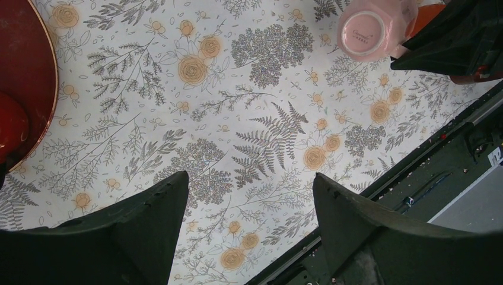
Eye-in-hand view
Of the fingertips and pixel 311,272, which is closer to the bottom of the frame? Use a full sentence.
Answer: Pixel 311,272 is closer to the bottom edge than the fingertips.
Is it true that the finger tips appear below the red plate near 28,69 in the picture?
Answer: Yes.
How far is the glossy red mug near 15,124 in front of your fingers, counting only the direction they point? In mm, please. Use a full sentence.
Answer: Moving straight along its axis, the tool tip reaches the level of the glossy red mug near 15,124 after 116 mm.
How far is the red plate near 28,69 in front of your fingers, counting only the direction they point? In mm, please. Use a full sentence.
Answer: Moving straight along its axis, the tool tip reaches the level of the red plate near 28,69 after 182 mm.
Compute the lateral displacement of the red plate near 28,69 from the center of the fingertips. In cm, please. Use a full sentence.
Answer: Measured sideways from the fingers, the position of the red plate near 28,69 is 26.7 cm to the left.
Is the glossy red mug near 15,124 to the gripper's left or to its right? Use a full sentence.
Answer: Horizontally, the glossy red mug near 15,124 is offset from the gripper to the left.
